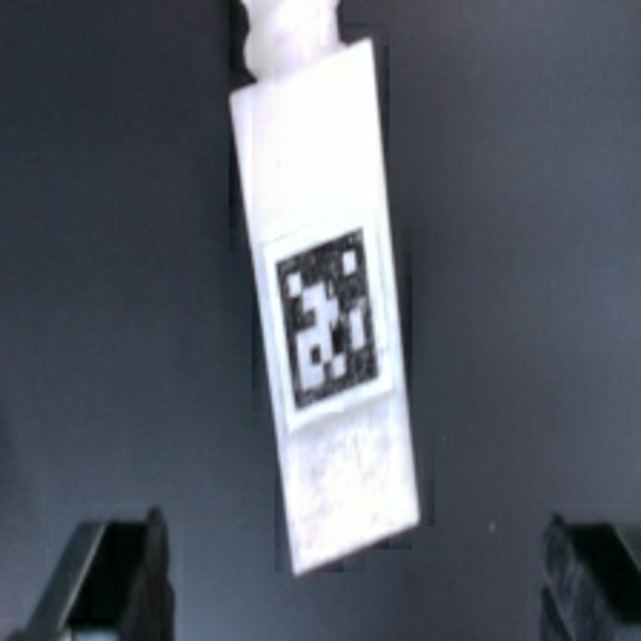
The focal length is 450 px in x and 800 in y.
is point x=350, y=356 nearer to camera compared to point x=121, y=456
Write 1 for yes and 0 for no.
1
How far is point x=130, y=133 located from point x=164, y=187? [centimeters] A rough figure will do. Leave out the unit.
1
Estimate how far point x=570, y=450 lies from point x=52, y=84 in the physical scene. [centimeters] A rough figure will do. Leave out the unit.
16
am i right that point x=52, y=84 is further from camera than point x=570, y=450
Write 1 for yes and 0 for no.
0
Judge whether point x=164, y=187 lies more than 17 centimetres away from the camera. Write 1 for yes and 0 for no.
0
